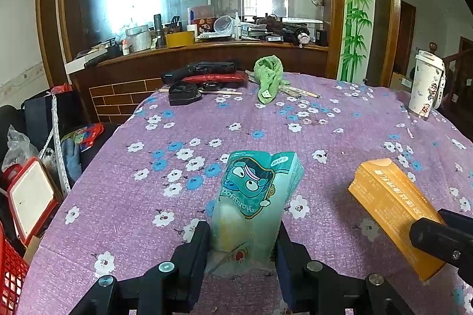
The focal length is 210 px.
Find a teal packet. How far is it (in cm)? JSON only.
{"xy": [255, 198], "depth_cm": 11.4}
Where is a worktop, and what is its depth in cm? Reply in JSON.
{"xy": [360, 130], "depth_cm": 32.0}
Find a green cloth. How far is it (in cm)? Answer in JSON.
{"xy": [269, 78], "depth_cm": 42.0}
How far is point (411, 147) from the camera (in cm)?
28.6
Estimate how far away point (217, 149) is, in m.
0.272
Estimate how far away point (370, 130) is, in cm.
32.2
